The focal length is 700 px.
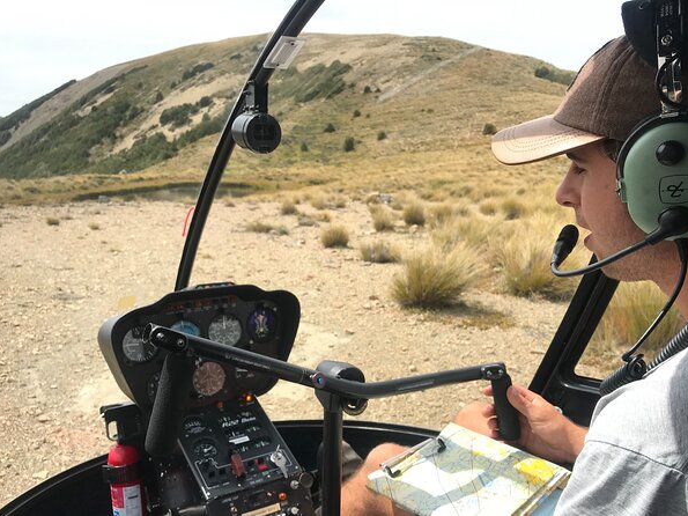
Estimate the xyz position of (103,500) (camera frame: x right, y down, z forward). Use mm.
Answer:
(-896, 903, 2614)

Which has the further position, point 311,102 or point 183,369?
point 311,102

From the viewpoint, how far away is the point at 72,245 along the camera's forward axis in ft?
48.7

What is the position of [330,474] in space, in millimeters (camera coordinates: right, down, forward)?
(-36, 567, 1834)

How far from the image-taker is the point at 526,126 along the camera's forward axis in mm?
1800

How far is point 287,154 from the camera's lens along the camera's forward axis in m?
58.4

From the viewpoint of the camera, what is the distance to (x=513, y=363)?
21.5 ft

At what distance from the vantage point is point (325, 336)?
772cm

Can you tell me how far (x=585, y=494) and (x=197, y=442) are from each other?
1781 mm

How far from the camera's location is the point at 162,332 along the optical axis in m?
1.69

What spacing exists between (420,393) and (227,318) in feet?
11.2

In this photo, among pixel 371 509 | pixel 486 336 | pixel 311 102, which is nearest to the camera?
pixel 371 509

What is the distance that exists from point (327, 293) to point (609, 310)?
416cm

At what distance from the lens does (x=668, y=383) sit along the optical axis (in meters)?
1.10

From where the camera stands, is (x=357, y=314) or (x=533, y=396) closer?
(x=533, y=396)

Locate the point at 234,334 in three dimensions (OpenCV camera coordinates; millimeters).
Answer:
(-438, 307, 2796)

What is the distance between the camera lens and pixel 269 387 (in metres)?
2.94

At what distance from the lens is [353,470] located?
103 inches

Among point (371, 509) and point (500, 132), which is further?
point (371, 509)

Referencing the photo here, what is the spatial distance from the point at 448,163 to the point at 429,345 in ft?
114

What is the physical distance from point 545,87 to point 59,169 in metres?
43.4

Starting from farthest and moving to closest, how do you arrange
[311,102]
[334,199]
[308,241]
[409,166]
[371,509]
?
[311,102] > [409,166] > [334,199] > [308,241] > [371,509]

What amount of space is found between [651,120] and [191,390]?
1940mm
